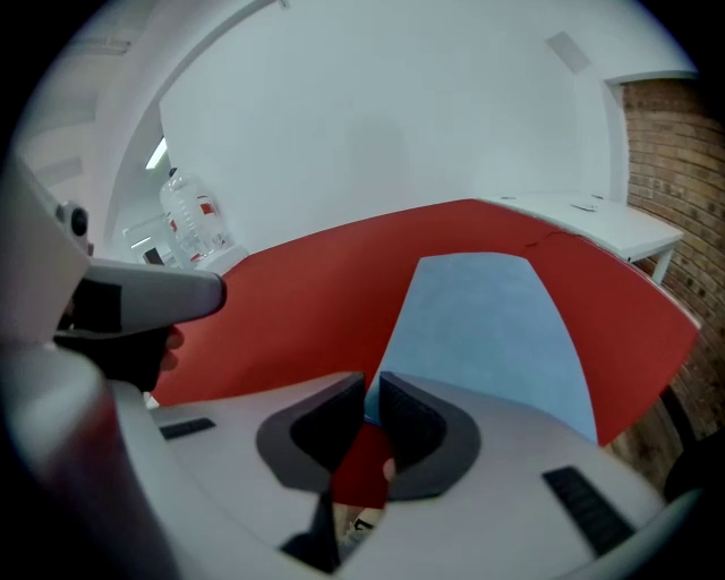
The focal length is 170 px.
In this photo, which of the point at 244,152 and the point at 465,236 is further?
the point at 244,152

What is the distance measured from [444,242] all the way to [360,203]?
510mm

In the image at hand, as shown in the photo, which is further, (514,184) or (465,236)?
(514,184)

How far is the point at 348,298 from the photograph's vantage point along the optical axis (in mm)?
244

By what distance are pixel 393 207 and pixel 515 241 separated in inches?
21.55

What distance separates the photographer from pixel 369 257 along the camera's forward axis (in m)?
0.346

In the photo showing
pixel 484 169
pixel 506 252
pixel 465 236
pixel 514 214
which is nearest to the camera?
pixel 506 252

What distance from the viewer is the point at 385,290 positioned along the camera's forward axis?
23.4 centimetres

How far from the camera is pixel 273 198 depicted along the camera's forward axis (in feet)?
2.318

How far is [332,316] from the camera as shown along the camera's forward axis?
218mm

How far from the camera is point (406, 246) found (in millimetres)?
346

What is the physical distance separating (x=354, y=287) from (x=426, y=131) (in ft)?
2.323

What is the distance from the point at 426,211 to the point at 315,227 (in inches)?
19.74

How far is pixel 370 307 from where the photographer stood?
0.695 feet

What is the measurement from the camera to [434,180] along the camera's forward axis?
0.618m

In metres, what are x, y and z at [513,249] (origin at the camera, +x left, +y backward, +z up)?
(-0.237, -0.226, 0.062)

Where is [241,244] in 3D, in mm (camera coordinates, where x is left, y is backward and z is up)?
(726, -846, 253)

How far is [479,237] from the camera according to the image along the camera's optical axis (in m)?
0.295

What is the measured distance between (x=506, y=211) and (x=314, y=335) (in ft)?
1.924

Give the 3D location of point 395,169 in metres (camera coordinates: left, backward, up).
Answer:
(-0.115, -0.612, 0.482)

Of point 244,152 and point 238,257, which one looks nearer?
point 244,152

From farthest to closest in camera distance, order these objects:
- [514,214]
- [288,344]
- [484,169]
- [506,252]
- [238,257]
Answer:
1. [238,257]
2. [484,169]
3. [514,214]
4. [506,252]
5. [288,344]

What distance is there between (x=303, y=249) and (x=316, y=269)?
0.802 ft
